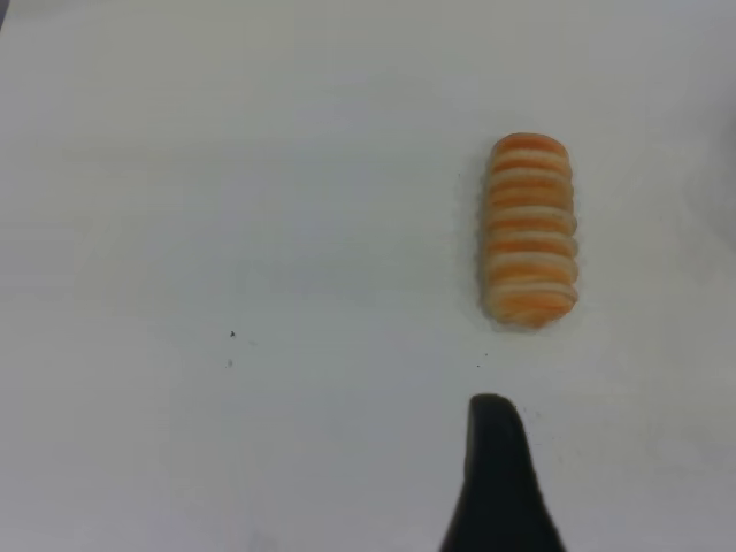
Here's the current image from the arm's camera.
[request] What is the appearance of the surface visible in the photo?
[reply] It is a plain, light grey or white surface with a few small dark specks.
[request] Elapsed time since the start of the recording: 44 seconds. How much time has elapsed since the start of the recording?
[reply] 44 seconds.
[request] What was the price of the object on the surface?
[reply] The price of the object cannot be determined from the photo.
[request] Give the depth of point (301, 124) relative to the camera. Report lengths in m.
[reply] 0.540 m
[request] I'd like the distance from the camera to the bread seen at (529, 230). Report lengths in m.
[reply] 0.472 m
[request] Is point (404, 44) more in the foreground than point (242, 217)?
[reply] no
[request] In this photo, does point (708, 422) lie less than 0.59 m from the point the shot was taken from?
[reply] yes
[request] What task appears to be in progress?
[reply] A gripper appears to be approaching a ridged, orange and cream bread-like item, possibly to pick it up.
